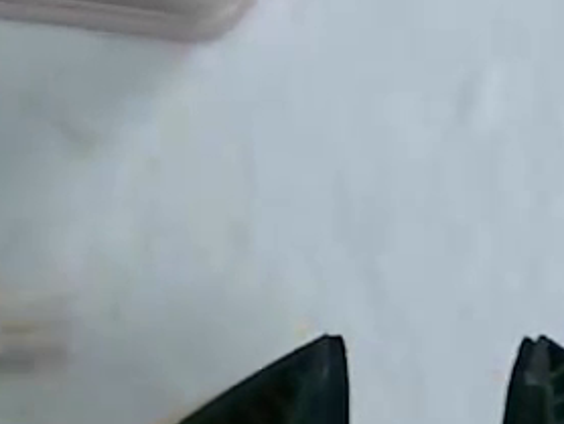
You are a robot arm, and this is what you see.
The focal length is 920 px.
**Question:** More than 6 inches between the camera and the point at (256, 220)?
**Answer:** Yes

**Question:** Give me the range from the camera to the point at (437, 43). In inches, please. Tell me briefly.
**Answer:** 9.4 inches from the camera.

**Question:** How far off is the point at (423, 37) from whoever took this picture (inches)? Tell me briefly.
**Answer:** 9.4 inches.

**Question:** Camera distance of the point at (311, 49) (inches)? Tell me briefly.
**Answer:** Looks like 9.5 inches.

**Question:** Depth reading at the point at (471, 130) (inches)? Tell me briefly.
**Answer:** Around 9.1 inches.

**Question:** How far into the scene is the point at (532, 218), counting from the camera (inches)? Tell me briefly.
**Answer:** Close to 8.7 inches.

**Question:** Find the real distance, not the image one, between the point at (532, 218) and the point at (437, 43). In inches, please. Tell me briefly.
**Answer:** Roughly 2.1 inches in a straight line.

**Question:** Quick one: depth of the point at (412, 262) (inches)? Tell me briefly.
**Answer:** Estimated at 8.7 inches.

